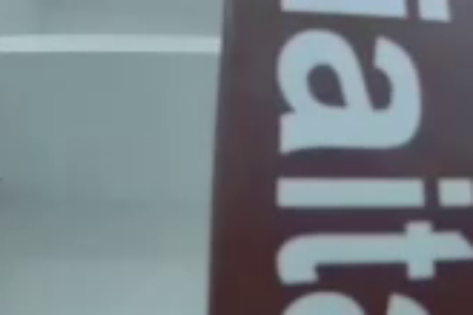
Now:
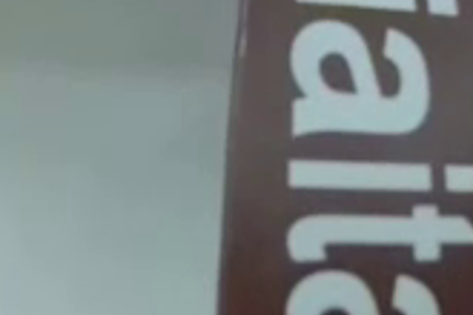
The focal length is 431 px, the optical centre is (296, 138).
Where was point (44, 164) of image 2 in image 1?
out of view
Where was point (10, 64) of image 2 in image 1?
[109, 260]
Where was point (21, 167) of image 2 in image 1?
out of view
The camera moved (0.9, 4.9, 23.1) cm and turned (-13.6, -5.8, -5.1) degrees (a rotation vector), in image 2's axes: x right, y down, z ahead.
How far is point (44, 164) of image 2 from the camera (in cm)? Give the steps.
In image 1: out of view, so can't triangulate
Estimated depth ≈ 20.5 cm
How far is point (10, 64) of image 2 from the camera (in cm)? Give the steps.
In image 1: (109, 260)
Lens distortion: too large to triangulate
Estimated depth ≈ 21.7 cm
